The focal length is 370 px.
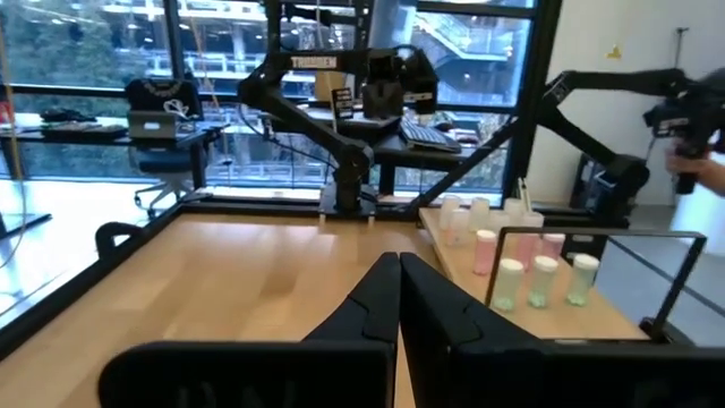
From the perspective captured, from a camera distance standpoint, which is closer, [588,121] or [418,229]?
[418,229]

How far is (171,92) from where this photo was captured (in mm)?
2733

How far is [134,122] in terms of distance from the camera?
1.898m

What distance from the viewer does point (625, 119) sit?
3034mm

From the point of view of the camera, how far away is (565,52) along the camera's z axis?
284.5 centimetres

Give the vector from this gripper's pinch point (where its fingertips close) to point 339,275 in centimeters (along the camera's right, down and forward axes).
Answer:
(-5.3, 9.3, 49.1)

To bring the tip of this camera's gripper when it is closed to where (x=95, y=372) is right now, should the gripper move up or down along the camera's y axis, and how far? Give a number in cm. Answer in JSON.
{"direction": "down", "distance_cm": 15.7}

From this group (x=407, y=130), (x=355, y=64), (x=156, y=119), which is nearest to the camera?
(x=355, y=64)

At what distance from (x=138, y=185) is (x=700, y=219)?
16.226 feet

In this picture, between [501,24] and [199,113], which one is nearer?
[199,113]

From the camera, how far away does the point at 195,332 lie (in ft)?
1.492

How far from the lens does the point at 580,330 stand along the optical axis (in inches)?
16.60

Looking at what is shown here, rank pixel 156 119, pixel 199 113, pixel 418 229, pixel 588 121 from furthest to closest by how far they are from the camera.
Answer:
pixel 588 121, pixel 199 113, pixel 156 119, pixel 418 229

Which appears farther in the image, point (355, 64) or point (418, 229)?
point (418, 229)

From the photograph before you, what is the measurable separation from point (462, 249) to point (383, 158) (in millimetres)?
723

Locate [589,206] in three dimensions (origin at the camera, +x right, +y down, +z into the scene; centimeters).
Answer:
(56.8, -0.2, 92.4)

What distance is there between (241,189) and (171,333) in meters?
0.534

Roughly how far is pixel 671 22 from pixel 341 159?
3.484 metres

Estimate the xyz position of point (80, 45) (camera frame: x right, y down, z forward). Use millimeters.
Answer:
(-2416, -1371, 3078)

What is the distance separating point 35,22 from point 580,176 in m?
4.878

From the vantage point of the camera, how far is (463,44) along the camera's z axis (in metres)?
3.321

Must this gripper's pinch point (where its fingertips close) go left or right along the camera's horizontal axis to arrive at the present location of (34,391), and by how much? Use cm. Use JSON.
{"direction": "left", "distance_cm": 34.1}

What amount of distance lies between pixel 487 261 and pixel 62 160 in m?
4.096

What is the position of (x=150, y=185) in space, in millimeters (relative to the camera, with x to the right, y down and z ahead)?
(-1978, -204, 3342)

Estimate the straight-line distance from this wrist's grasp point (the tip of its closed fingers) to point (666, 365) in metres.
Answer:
0.078

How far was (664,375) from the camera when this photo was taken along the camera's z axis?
34mm

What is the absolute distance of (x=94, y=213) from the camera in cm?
296.6
